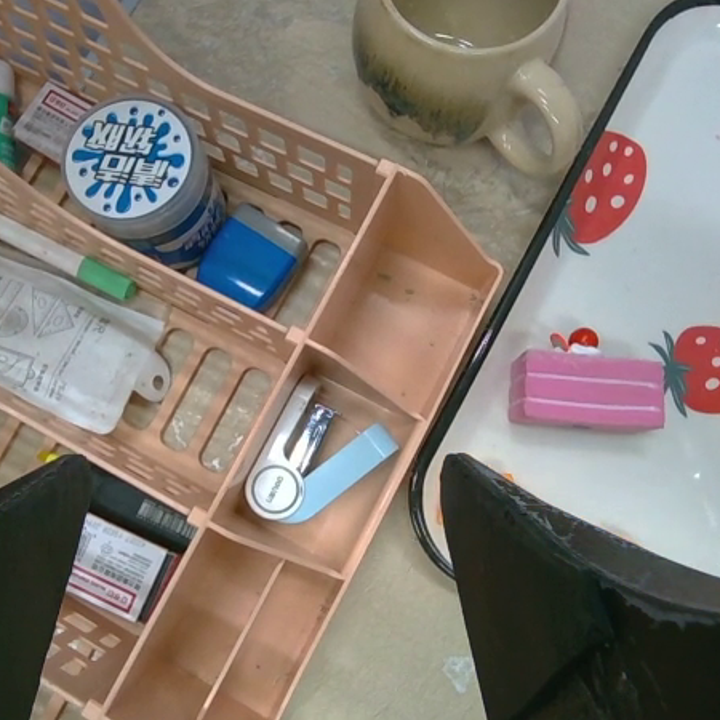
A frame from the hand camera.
**In camera terms, the target is the peach desk organizer at [380, 317]: what left/right, up/down and forward/back move should the pink cake at [557, 389] make to get there? (in inches) Positive means left and up and forward. Return JSON.**
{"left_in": 3.1, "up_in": 1.5, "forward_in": 1.6}

**In the robot's view, is the pink cake at [557, 389] narrower than 0.71 inches? Return JSON.**
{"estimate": false}

